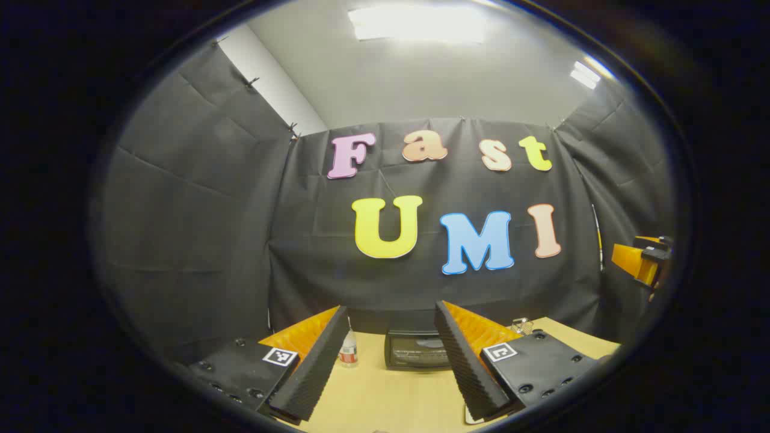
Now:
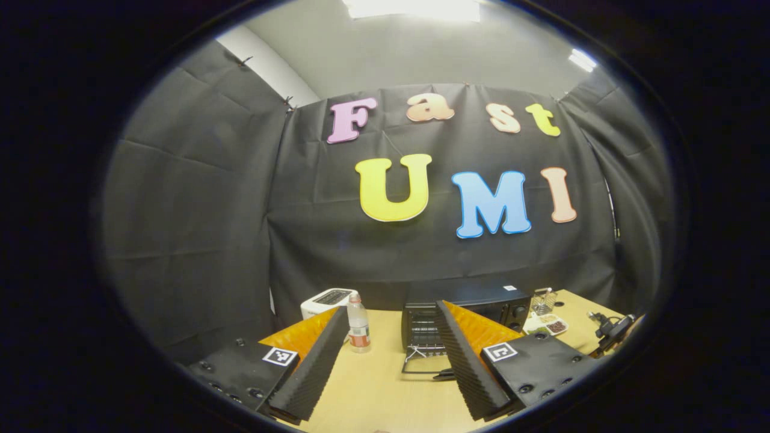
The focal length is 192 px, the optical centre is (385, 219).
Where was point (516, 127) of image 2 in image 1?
[507, 165]
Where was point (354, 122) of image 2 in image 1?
[353, 159]
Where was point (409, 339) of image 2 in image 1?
[391, 359]
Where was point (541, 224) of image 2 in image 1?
[524, 260]
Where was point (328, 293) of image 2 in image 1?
hidden
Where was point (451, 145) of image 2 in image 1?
[442, 185]
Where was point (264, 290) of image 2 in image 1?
[263, 310]
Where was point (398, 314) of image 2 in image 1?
[383, 337]
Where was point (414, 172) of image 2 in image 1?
[405, 214]
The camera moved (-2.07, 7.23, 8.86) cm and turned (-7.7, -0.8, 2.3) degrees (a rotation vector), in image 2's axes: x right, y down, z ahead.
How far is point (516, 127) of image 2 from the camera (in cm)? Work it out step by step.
Same point in image 1: (507, 165)
Lens distortion: too large to triangulate
Estimated depth ≈ 78.7 cm
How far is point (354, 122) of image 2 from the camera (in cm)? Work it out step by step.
Same point in image 1: (353, 159)
Lens distortion: too large to triangulate
Estimated depth ≈ 102.0 cm
